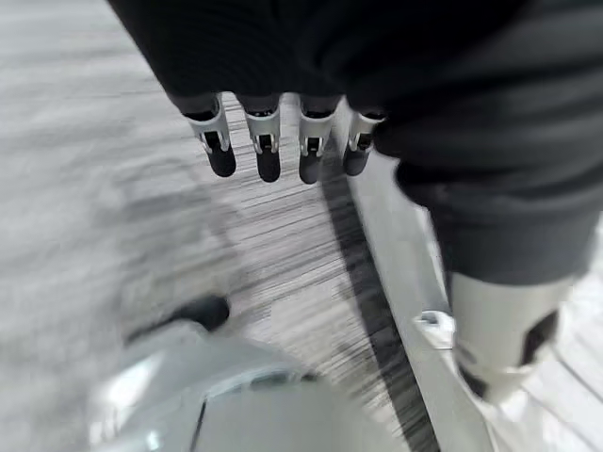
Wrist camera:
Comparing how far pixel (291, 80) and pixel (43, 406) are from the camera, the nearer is pixel (291, 80).
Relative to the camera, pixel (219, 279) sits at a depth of 572 millimeters.
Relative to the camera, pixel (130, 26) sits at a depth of 63 millimeters.
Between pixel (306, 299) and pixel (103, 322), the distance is 369 millimeters.
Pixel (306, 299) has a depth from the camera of 641 millimeters.
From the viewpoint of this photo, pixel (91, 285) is 491 millimeters away.
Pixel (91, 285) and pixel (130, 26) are 547 millimeters apart.
